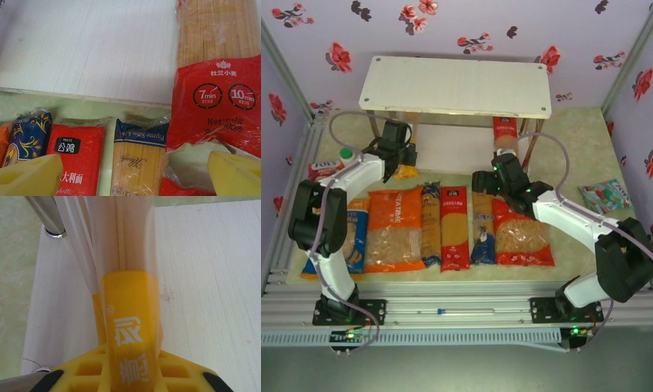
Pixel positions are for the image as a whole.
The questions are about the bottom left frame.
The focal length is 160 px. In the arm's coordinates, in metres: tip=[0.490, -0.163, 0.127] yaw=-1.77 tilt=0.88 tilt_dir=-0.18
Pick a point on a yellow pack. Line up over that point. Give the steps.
Yellow pack: at (126, 318)
Spot straight below the gripper: (132, 344)
Error right in the picture ≈ -0.001 m
Error up in the picture ≈ 0.005 m
Picture right, in the arm's axes = (cos(yaw), sin(yaw)) = (cos(-1.77), sin(-1.77)) = (-0.198, -0.980)
Picture up, in the arm's axes = (-sin(yaw), cos(yaw)) = (0.980, -0.198)
Move = error right · picture right + error up · picture up = -0.001 · (-0.198, -0.980) + 0.005 · (0.980, -0.198) = (0.005, 0.000) m
New position = tip + move = (0.490, -0.163) + (0.005, 0.000) = (0.495, -0.163) m
Length of the move = √(0.005² + 0.000²) = 0.005 m
Lined up before moving (within 0.02 m)? 0.005 < 0.02, so yes
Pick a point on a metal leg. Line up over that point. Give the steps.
Metal leg: at (44, 216)
Spot straight below the gripper: (132, 344)
Error right in the picture ≈ -0.087 m
Error up in the picture ≈ 0.119 m
Picture right, in the arm's axes = (cos(yaw), sin(yaw)) = (cos(-1.77), sin(-1.77)) = (-0.198, -0.980)
Picture up, in the arm's axes = (-sin(yaw), cos(yaw)) = (0.980, -0.198)
Move = error right · picture right + error up · picture up = -0.087 · (-0.198, -0.980) + 0.119 · (0.980, -0.198) = (0.134, 0.062) m
New position = tip + move = (0.490, -0.163) + (0.134, 0.062) = (0.624, -0.101) m
Length of the move = √(0.134² + 0.062²) = 0.148 m
Lined up before moving (within 0.02 m)? 0.148 ≥ 0.02, so no
